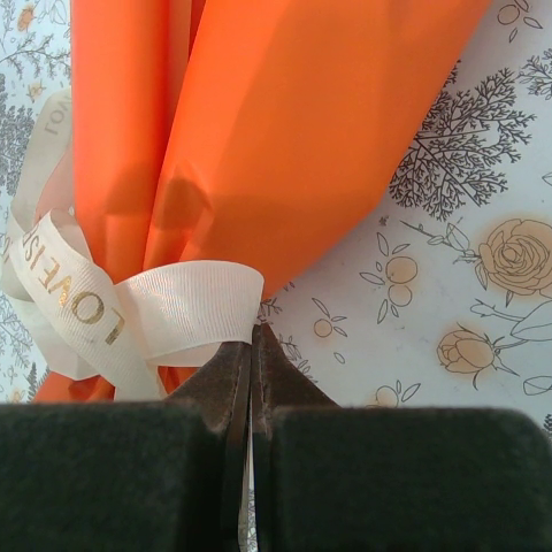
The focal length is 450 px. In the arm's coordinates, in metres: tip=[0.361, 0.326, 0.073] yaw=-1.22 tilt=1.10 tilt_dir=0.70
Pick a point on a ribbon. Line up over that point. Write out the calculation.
Ribbon: at (190, 311)
Spot straight below the gripper: (253, 332)
Offset right in the image ≈ -0.003 m
Offset up in the image ≈ 0.006 m
Image right, in the arm's axes = (cos(yaw), sin(yaw)) = (cos(-1.22), sin(-1.22)) = (0.344, -0.939)
Image up, in the arm's axes = (-sin(yaw), cos(yaw)) = (0.939, 0.344)
Move = offset right × image right + offset up × image up = -0.003 × (0.344, -0.939) + 0.006 × (0.939, 0.344) = (0.005, 0.005) m
New position = tip + move = (0.361, 0.326) + (0.005, 0.005) = (0.366, 0.331) m
Distance to move = √(0.005² + 0.005²) = 0.007 m
Already lined up (within 0.02 m)? 0.007 < 0.02, so yes
